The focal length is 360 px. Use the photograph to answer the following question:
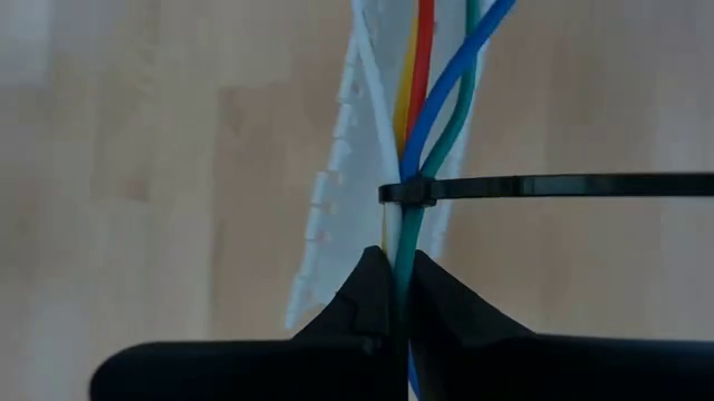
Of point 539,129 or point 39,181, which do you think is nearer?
point 539,129

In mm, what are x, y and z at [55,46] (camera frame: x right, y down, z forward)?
(-200, -103, 236)

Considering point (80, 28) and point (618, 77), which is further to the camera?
point (80, 28)

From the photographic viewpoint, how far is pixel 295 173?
20.1cm

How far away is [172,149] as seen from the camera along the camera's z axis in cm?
21.5

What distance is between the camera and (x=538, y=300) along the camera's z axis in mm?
170

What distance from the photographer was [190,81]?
214 mm

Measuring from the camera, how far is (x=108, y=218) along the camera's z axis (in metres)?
0.221

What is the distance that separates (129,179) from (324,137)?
0.125m

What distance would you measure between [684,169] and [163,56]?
0.283 m

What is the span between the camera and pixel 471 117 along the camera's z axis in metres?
0.186

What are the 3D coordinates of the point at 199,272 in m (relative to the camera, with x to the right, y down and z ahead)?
(-0.091, 0.040, 0.207)

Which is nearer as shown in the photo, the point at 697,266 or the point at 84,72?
the point at 697,266

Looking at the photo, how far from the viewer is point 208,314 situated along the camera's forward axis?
204 mm

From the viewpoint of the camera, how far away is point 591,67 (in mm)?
179

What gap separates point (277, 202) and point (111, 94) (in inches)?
5.18

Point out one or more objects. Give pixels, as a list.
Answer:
- ziptie [536, 186]
- cables [430, 100]
